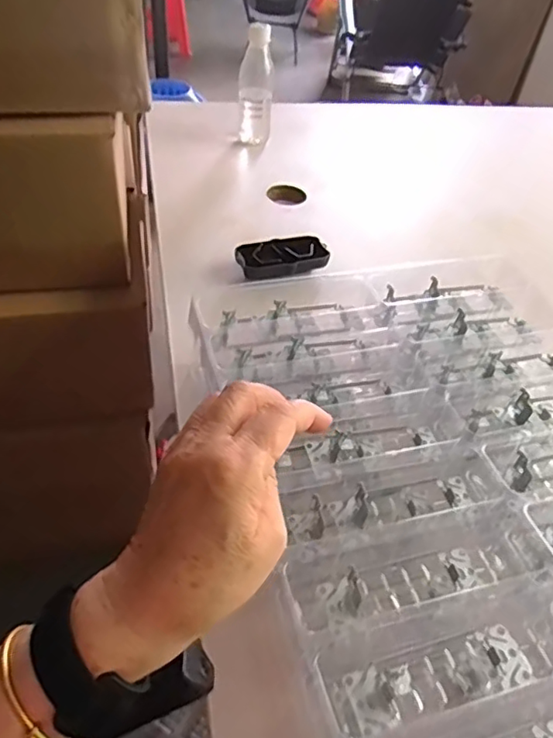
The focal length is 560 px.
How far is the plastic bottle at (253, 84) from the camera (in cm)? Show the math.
Edges: (255, 22), (255, 146)
True size ≈ 19.7 cm
Apparent size = 146 - 22 = 124 px
Distance from the camera = focal length * true size / apparent size = 560 * 19.7 / 124 = 89.0 cm
